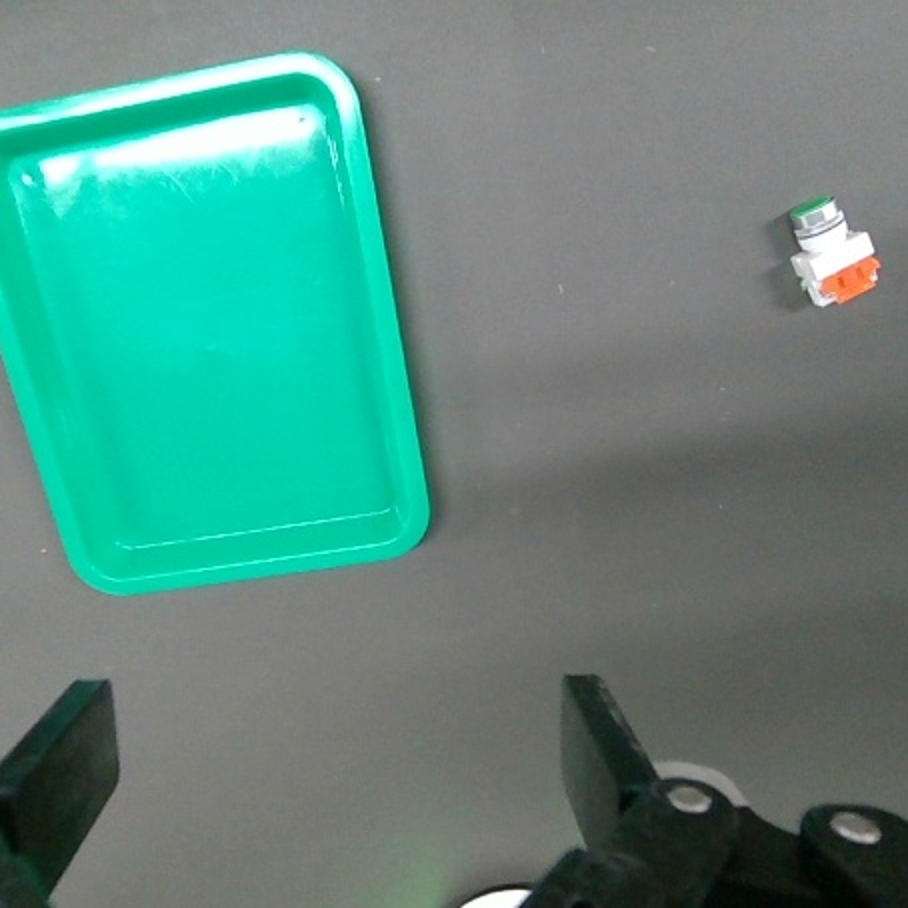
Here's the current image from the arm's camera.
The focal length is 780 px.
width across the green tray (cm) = 26.3
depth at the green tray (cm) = 51.6
